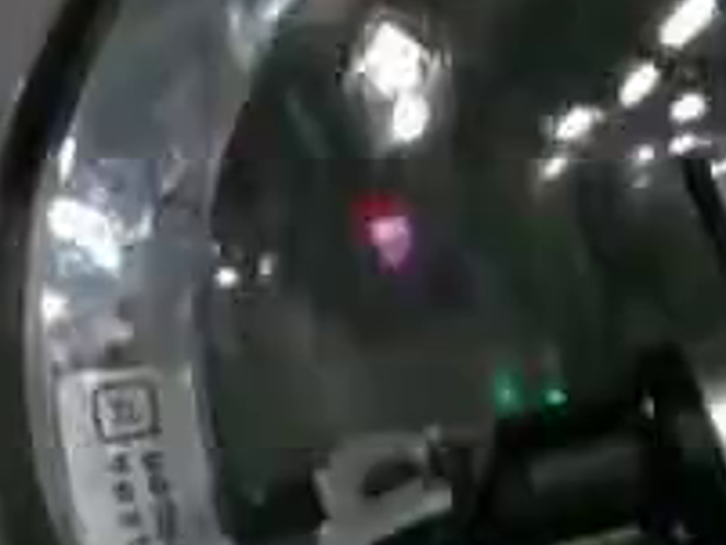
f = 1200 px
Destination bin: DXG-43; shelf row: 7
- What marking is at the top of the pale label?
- A dark rounded square outline
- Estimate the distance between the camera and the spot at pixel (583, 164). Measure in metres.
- The camera is 0.617 m from the spot at pixel (583, 164).
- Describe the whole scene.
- The view is blurry and dominated by a dark, shiny surface covered in bright white reflections. A red and pink glow sits near the middle, with two small green lights lower on the right. A pale strip with a printed label curves down the left side, and a light grey piece is at the bottom.
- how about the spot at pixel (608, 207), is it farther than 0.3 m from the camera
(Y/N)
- Y.
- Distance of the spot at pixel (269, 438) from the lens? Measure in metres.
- Estimated at 0.544 m.
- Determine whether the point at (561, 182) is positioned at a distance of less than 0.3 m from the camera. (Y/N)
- N.
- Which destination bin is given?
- The destination bin is DXG-43.
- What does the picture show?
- A blurry close-up of a dark, glossy surface with bright reflections, small coloured lights and a pale label at the left.
